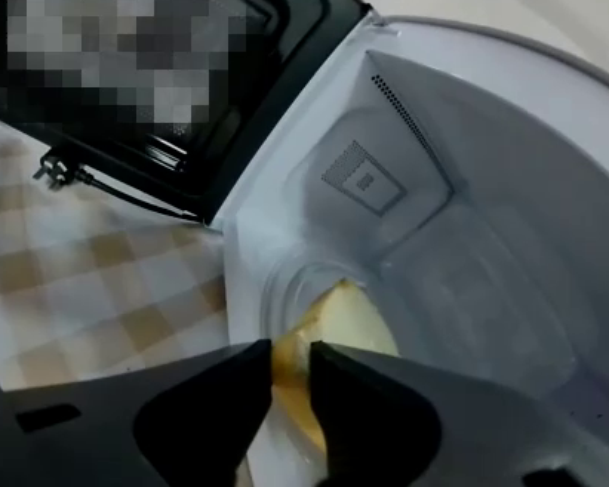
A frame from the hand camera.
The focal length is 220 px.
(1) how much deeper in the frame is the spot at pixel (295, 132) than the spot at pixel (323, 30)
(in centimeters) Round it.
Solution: 6
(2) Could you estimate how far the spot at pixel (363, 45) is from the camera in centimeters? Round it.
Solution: 13
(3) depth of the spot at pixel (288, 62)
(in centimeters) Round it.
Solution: 13
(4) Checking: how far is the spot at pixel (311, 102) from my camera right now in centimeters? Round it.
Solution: 16
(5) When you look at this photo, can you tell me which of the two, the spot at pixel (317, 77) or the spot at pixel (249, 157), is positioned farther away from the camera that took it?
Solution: spot at pixel (249, 157)
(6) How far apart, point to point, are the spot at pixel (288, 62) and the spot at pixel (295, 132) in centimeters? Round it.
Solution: 6
